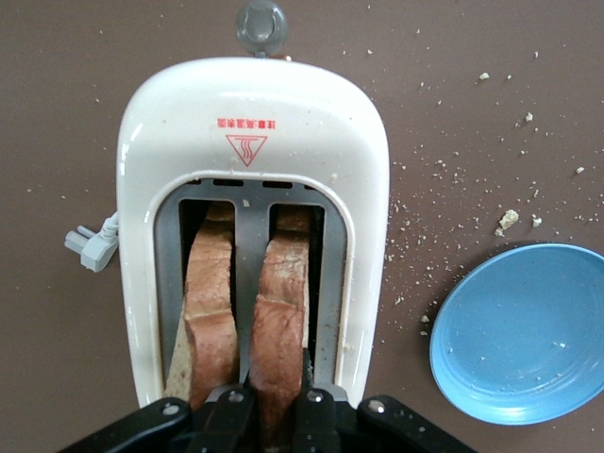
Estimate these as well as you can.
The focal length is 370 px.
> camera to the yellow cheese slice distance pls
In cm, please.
not found
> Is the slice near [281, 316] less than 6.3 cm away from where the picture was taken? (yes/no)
no
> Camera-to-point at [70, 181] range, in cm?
31.4 cm
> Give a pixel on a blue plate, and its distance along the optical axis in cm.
[524, 330], 36.3 cm
